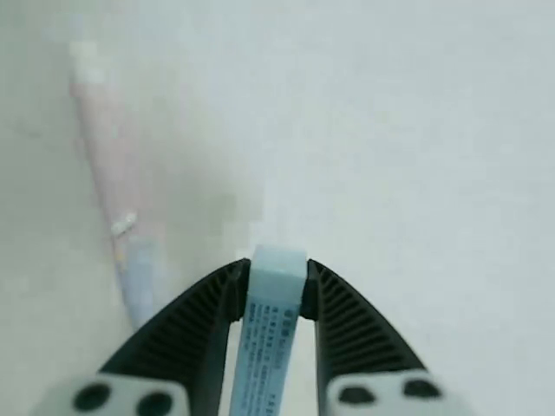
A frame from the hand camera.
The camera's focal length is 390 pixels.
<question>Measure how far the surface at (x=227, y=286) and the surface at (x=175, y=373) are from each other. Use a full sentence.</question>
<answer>The vector from the surface at (x=227, y=286) to the surface at (x=175, y=373) has a length of 3.4 cm.</answer>
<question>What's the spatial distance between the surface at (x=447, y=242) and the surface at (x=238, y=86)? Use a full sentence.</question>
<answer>Going straight from the surface at (x=447, y=242) to the surface at (x=238, y=86) covers 10.9 cm.</answer>
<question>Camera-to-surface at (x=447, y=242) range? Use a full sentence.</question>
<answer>The distance from the camera to the surface at (x=447, y=242) is 17.0 cm.</answer>
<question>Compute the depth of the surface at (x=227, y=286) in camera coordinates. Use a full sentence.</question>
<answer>Measured from the camera, the surface at (x=227, y=286) is 11.2 cm away.</answer>
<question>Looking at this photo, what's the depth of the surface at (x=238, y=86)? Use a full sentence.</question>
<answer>The surface at (x=238, y=86) sits 14.5 cm from the camera.</answer>
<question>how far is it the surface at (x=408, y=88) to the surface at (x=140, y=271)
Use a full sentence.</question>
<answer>The direct distance between the surface at (x=408, y=88) and the surface at (x=140, y=271) works out to 13.1 cm.</answer>
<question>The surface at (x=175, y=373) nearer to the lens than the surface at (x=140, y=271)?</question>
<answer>Yes</answer>
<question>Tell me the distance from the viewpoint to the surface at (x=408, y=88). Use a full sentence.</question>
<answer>The picture puts the surface at (x=408, y=88) at a depth of 14.8 cm.</answer>
